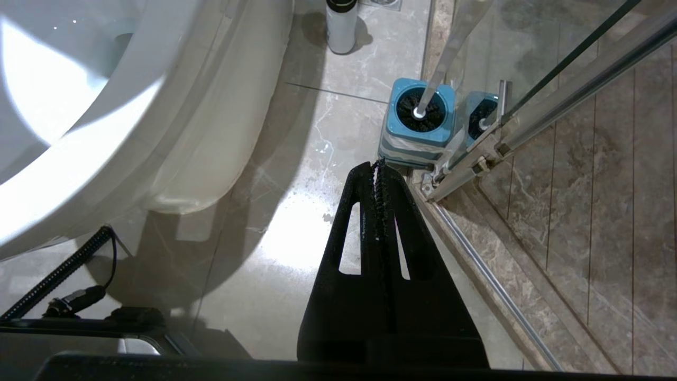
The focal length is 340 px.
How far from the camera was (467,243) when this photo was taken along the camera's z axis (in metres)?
0.600

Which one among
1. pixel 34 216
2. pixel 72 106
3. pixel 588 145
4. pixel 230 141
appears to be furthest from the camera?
pixel 588 145

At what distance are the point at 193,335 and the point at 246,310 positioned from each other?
0.100m

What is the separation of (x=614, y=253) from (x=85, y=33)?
95.1cm

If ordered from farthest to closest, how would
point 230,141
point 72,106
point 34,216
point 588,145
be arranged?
point 588,145
point 230,141
point 72,106
point 34,216

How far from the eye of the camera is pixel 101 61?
0.494m

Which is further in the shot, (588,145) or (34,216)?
(588,145)

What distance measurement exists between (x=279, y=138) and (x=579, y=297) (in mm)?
636

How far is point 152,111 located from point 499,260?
1.868 feet

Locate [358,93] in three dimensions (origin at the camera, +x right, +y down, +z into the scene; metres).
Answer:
(0.050, -0.211, 0.712)

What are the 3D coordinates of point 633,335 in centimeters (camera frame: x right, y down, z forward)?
(53.4, 24.9, 59.5)

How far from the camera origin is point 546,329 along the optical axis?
574mm

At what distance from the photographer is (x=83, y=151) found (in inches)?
10.84

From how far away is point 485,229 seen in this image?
1.989ft

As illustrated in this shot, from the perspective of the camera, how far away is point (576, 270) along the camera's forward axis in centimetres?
61.6

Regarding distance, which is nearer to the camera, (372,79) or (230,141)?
(230,141)

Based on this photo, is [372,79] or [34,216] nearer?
[34,216]

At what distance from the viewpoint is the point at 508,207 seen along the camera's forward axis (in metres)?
0.641

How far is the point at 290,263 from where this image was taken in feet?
2.100

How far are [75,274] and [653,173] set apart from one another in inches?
44.72

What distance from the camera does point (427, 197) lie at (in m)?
0.615

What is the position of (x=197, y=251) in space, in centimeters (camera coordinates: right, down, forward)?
(-25.7, 10.5, 64.3)

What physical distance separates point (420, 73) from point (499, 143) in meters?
0.422
